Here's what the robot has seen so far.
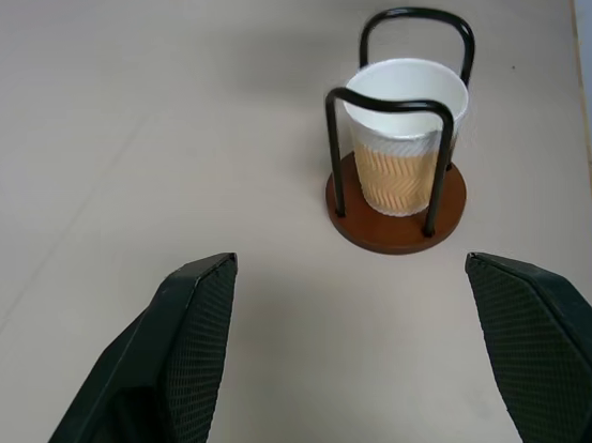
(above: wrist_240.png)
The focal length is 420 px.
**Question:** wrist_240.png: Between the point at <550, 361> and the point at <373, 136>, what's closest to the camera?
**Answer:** The point at <550, 361> sits closer.

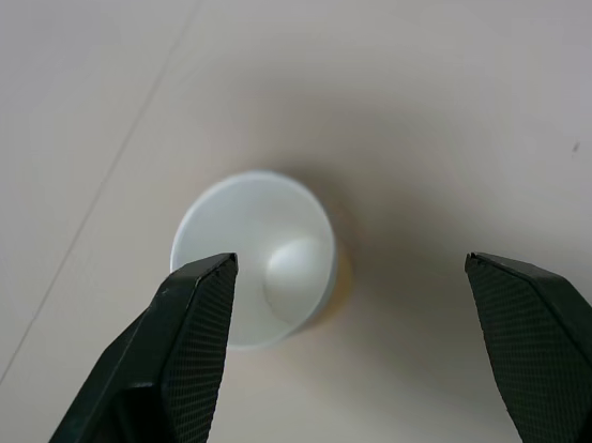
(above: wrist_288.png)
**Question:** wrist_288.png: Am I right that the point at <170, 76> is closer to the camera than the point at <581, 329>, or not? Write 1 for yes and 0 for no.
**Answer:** 0

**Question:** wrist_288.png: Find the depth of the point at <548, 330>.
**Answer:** Looks like 6.8 cm.

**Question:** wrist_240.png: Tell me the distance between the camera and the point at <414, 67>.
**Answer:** Close to 26.8 cm.

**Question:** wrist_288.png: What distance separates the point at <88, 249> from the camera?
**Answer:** 34.0 cm or so.

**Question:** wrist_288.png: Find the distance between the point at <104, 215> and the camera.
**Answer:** Around 34.0 cm.

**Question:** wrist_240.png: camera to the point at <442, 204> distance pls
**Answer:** Roughly 30.9 cm.

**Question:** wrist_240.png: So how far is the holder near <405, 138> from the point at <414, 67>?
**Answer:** About 6.0 cm.

